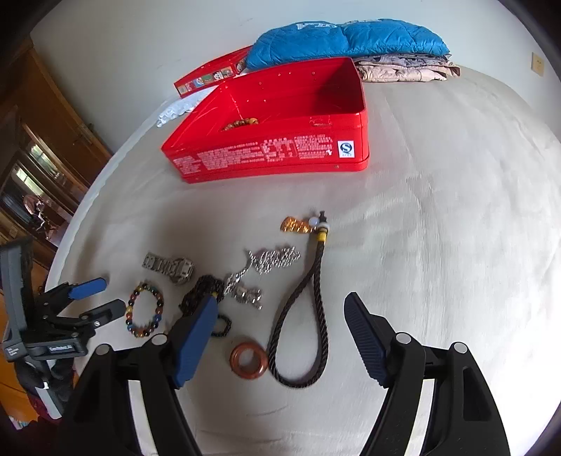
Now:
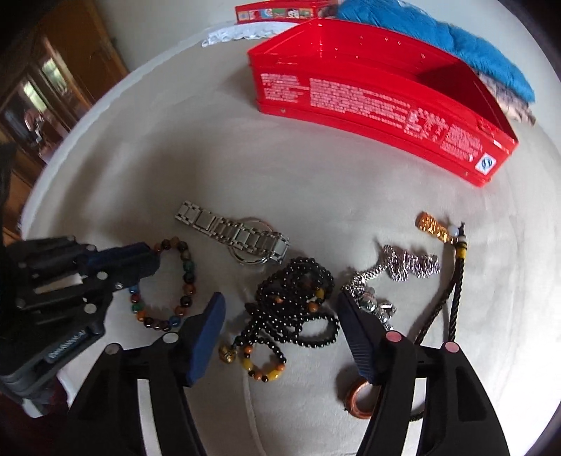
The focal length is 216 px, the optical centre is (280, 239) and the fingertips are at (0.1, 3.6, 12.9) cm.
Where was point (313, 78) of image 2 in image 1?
[198, 153]
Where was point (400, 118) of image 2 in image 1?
[258, 153]
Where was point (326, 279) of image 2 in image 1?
[218, 285]
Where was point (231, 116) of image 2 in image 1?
[171, 191]
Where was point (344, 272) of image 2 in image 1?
[225, 277]
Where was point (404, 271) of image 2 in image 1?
[265, 265]
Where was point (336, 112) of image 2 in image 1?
[223, 168]
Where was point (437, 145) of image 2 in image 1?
[296, 158]
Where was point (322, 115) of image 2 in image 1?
[218, 173]
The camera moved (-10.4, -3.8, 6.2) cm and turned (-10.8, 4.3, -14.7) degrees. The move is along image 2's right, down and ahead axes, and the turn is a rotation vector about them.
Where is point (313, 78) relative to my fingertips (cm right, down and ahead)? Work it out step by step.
Same point in image 1: (198, 153)
Lens distortion: too large to triangulate
Estimated depth: about 13.3 cm
Right of the camera: about 2.6 cm
Down from the camera: about -12.6 cm
Offset = (right, down, depth) - fingertips = (2.6, -12.6, 13.3) - (0.1, 3.6, 12.9) = (2.5, -16.2, 0.4) cm
Between the fingers? no
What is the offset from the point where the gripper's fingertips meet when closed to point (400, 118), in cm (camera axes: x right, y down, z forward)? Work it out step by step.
Same point in image 1: (258, 153)
Lens distortion: too large to triangulate
Estimated depth: about 13.1 cm
Right of the camera: about 9.5 cm
Down from the camera: about -9.6 cm
Offset = (right, down, depth) - fingertips = (9.5, -9.6, 13.1) - (0.1, 3.6, 12.9) = (9.4, -13.2, 0.2) cm
Between the fingers? no
